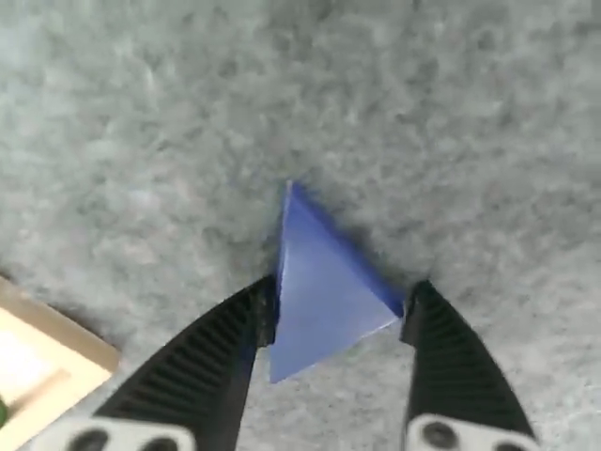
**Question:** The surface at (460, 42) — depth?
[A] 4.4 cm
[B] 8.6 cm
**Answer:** B

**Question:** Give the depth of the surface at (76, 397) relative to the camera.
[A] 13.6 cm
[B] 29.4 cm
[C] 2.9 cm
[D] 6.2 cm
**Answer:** A

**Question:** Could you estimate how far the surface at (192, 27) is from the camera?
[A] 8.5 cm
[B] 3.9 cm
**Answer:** A

